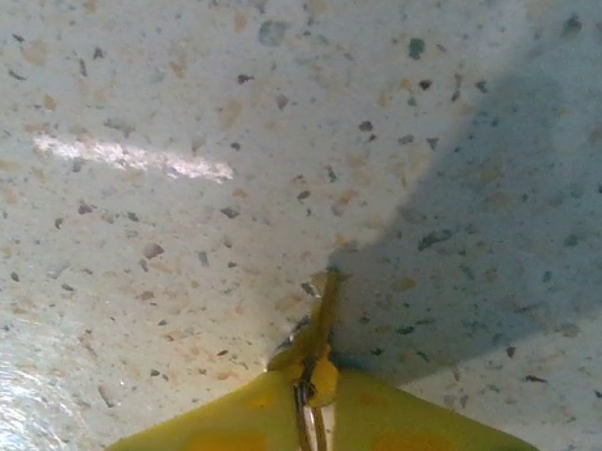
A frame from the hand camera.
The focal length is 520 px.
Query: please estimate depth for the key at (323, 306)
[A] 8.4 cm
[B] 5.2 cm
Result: A
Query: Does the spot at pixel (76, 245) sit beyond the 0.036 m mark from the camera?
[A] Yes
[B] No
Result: A
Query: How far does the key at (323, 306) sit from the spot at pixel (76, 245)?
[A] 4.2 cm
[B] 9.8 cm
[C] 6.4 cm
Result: A
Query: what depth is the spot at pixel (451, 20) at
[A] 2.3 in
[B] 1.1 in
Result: A
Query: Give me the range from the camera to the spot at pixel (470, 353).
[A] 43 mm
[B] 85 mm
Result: B
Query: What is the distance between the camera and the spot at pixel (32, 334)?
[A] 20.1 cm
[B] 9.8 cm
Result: B
